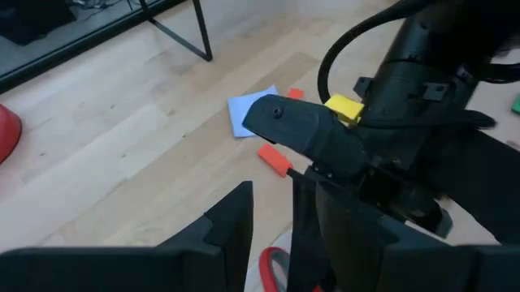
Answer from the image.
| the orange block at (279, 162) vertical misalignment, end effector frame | down by 3 in |
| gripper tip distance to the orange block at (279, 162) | 9 in |
